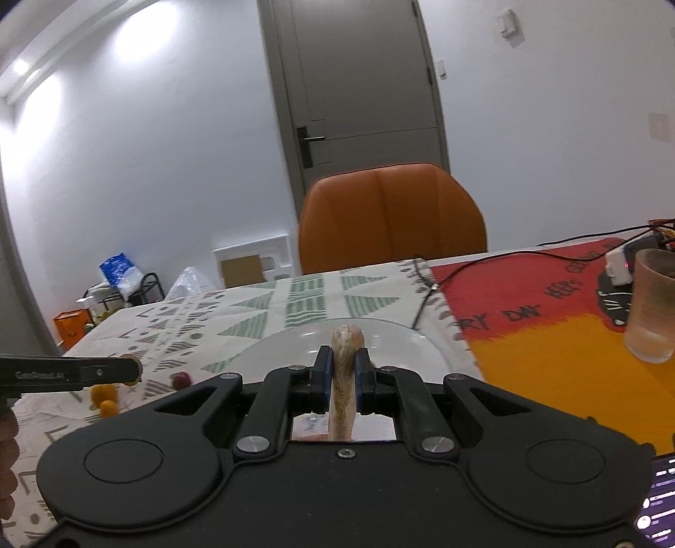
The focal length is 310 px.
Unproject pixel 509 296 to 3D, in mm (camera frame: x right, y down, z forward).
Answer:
(226, 26, 397)

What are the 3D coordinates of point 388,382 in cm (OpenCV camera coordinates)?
(1.3, 3.3, 9.6)

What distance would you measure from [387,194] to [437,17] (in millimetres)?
1215

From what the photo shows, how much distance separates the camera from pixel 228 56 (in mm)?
1377

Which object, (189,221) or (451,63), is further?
(189,221)

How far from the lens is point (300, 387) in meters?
0.09

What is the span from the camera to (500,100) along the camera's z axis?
3.082ft

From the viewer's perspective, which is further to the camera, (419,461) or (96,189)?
(96,189)

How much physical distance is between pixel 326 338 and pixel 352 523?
0.29m

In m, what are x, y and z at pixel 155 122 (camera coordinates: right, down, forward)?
(-1.165, -0.948, 1.482)

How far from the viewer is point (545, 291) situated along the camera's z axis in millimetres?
388

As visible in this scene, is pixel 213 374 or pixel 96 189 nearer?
pixel 213 374

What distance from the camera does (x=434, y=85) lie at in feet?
4.88

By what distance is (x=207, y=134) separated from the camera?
5.071 feet

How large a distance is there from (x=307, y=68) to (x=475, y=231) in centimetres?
135.3

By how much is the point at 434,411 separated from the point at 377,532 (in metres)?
0.04

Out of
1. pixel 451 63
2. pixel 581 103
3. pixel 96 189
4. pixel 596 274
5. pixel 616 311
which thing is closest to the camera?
pixel 616 311

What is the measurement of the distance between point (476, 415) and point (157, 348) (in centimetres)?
47.1

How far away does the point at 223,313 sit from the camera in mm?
477

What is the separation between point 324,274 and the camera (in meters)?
0.57

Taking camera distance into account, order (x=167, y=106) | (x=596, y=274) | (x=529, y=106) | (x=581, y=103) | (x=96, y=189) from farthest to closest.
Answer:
1. (x=96, y=189)
2. (x=167, y=106)
3. (x=529, y=106)
4. (x=581, y=103)
5. (x=596, y=274)

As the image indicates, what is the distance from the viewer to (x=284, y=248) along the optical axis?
1790 millimetres

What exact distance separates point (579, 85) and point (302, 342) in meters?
0.87
